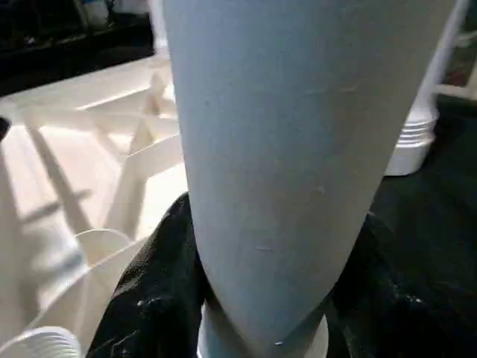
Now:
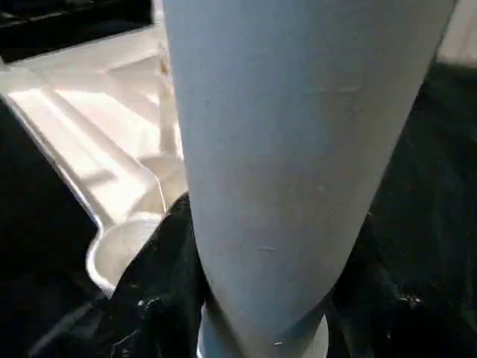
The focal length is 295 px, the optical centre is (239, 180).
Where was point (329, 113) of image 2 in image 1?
on the gripper
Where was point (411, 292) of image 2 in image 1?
on the gripper
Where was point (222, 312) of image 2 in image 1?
on the gripper
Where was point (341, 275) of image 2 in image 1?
on the gripper
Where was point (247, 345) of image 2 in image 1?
moved
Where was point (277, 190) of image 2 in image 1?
moved
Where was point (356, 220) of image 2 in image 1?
on the gripper
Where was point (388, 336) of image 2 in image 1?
on the gripper
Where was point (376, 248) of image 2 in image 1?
on the gripper
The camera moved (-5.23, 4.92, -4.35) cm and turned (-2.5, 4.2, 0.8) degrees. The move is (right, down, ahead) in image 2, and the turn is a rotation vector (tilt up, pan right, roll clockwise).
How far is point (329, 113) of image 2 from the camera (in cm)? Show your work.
In image 1: it moves with the camera, so can't triangulate
Estimated depth ≈ 4.4 cm
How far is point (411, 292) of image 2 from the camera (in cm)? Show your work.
In image 1: it moves with the camera, so can't triangulate
Estimated depth ≈ 5.8 cm
